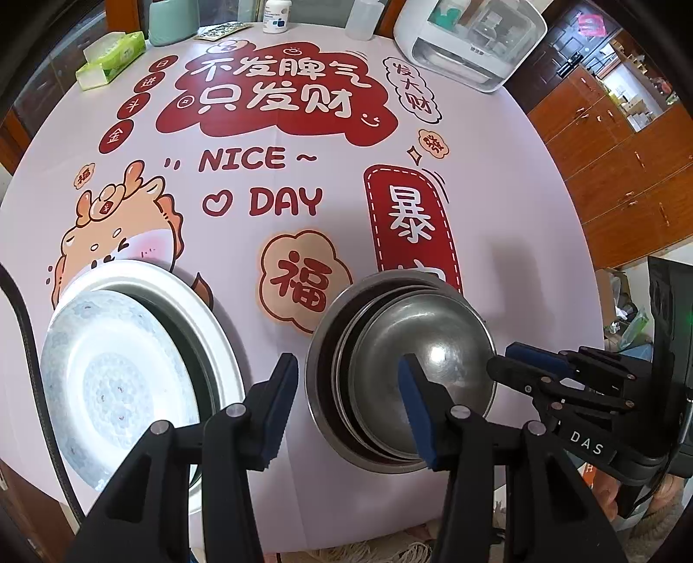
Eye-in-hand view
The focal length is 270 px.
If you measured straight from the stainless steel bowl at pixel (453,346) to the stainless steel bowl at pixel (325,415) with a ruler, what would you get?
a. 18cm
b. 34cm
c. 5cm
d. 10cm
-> d
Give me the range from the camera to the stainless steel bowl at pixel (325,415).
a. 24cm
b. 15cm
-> b
